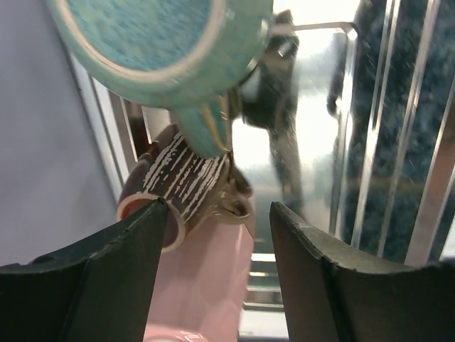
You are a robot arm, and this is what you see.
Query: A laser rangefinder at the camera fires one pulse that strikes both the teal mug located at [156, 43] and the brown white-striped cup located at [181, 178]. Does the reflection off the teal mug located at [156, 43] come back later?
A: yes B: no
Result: B
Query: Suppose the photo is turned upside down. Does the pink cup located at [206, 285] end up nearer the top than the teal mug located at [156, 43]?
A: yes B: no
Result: A
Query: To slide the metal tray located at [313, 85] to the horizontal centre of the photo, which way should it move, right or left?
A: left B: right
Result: A
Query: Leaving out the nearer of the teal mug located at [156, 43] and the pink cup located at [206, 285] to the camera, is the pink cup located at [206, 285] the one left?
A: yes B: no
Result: A
